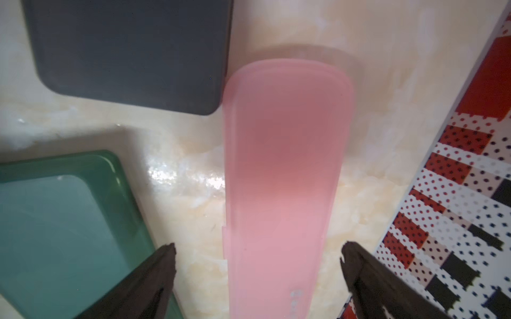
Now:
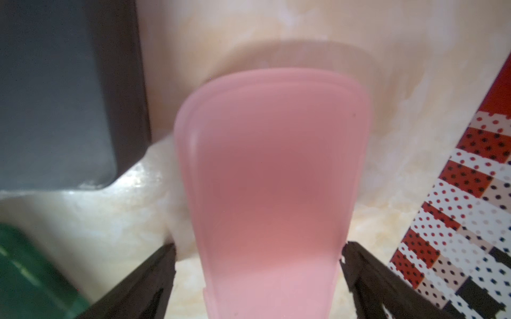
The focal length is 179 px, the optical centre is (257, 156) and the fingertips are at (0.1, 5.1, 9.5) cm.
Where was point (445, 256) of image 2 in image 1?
[432, 236]
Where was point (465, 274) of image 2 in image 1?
[448, 250]
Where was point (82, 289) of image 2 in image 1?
[145, 218]
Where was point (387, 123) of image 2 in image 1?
[385, 106]
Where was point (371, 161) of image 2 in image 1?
[371, 135]
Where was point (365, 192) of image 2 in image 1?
[365, 161]
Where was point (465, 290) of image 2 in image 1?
[448, 264]
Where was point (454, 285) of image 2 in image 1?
[440, 261]
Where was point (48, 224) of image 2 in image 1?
[137, 156]
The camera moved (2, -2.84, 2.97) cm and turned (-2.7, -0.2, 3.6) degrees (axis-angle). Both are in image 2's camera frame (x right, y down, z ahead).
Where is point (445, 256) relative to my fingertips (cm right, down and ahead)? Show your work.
Match in image 1: (432, 236)
Lens distortion: small
With the camera's turn undone = (432, 236) rotated by (2.7, 0.2, -3.6) degrees = (434, 215)
Disparity in y = 215 - 256 = -41 px
Pixels from centre = 215 - 156 = 59 px
Depth = (focal length × move down - pixels from centre × move ahead) / disparity = (179 × (-2.84) - 59 × 2.97) / (-41) = (-508.36 - 175.23) / (-41) = -683.59 / (-41) = 16.7 cm
Right of the camera ≈ 17.6 cm
Down from the camera ≈ 8.7 cm
From the fingertips = (right, down, depth) - fingertips = (17.6, 8.7, 16.7) - (0.1, 5.1, 9.5) = (17.5, 3.6, 7.2) cm
If I closed now, would that point be between the fingertips? no
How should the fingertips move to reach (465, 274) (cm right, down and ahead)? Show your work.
Match in image 1: (448, 250)
Lens distortion: small
With the camera's turn undone = (448, 250) rotated by (2.7, 0.2, -3.6) degrees = (450, 228)
Disparity in y = 228 - 274 = -46 px
Pixels from centre = 228 - 156 = 72 px
Depth = (focal length × move down - pixels from centre × move ahead) / disparity = (179 × (-2.84) - 72 × 2.97) / (-46) = (-508.36 - 213.84) / (-46) = -722.2 / (-46) = 15.7 cm
Right of the camera ≈ 18.3 cm
Down from the camera ≈ 9.7 cm
From the fingertips = (right, down, depth) - fingertips = (18.3, 9.7, 15.7) - (0.1, 5.1, 9.5) = (18.2, 4.6, 6.2) cm
If I closed now, would that point be between the fingertips? no
